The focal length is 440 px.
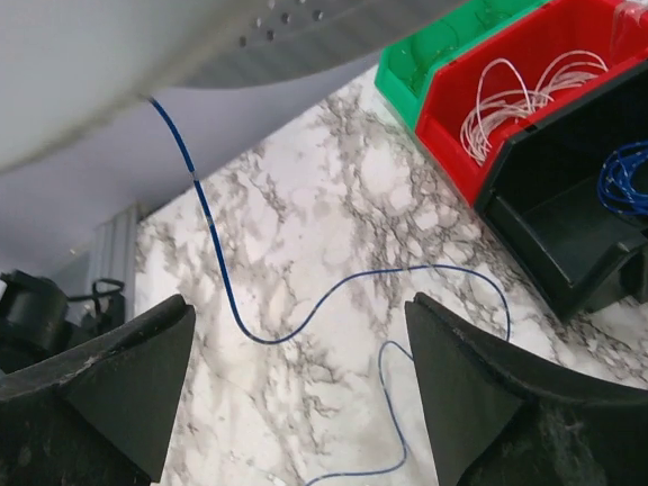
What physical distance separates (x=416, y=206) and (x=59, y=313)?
1.247ft

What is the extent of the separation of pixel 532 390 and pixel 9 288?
486mm

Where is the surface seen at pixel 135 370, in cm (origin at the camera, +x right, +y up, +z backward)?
(-4.4, -3.0, -10.2)

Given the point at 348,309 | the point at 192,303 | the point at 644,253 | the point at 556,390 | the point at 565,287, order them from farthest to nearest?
the point at 192,303 → the point at 348,309 → the point at 565,287 → the point at 644,253 → the point at 556,390

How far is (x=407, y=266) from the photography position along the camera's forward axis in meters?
0.395

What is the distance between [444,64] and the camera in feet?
1.321

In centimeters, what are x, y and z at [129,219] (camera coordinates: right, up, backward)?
(-30.9, 3.7, -69.4)

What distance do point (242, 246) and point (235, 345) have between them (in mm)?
130

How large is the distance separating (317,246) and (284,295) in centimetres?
6.2

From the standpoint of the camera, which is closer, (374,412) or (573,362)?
(573,362)

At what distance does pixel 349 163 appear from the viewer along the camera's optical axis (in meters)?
0.517

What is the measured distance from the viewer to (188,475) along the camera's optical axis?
37.6cm

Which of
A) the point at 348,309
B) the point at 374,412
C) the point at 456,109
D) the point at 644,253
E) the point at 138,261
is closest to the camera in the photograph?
the point at 644,253

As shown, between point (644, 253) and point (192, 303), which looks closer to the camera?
point (644, 253)

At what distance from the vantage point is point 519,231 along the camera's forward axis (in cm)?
31.7

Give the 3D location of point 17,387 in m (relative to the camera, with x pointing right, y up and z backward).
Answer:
(-0.052, -0.025, -0.073)

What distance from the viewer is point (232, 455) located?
1.206ft

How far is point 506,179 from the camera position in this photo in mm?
335

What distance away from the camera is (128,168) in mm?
676

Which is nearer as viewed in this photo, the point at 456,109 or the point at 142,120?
the point at 456,109

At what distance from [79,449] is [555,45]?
0.470m

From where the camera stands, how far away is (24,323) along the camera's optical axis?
40.9 centimetres

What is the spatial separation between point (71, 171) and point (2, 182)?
0.097 metres
